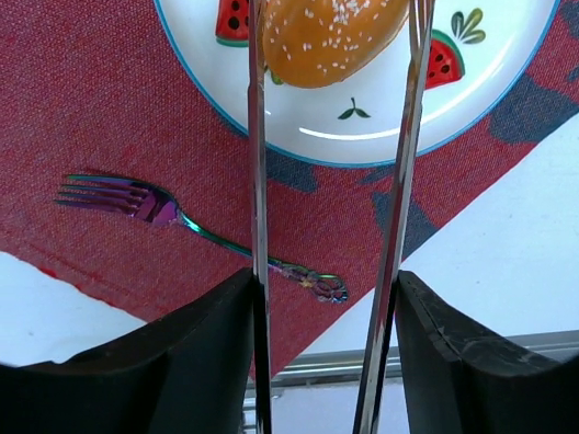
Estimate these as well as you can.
> how far away is the white watermelon-patterned plate seen at [492, 63] from the camera in this shot
(Unit: cm) No need to be exact.
25
> How far apart are the jaw tips and the bread seen at [333, 20]? (Unit: cm) No need to be exact.
12
> In image terms, is the white watermelon-patterned plate seen at [492, 63] left of the end effector? (Y/N)
N
> Please estimate how far the fork seen at [165, 210] lies ahead of the gripper tips along its pointing axis. (Unit: cm) No need to be exact.
10
> Which way should I jog the tool to line it up with the fork seen at [165, 210], left or right?
left
